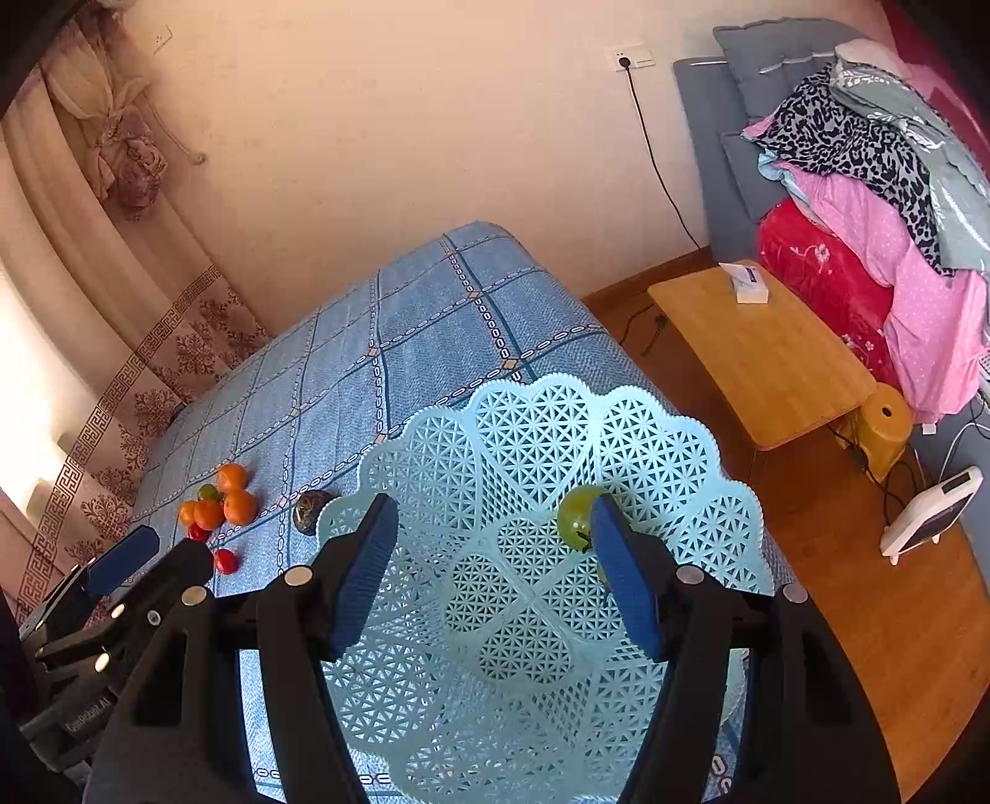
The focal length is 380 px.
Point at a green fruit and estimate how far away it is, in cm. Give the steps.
Pixel: (575, 506)
Opposite edges: (568, 545), (587, 485)
Size in pixels = √((587 - 568)² + (545 - 485)²) = 63 px
Actual size ≈ 3.2 cm
Distance = focal length × actual size / size in pixels = 380 × 3.2 / 63 = 19.3 cm
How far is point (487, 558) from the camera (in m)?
0.204
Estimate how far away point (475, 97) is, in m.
0.853
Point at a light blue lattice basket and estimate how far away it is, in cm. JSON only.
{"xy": [496, 676], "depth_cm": 15.7}
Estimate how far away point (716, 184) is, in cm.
102.8
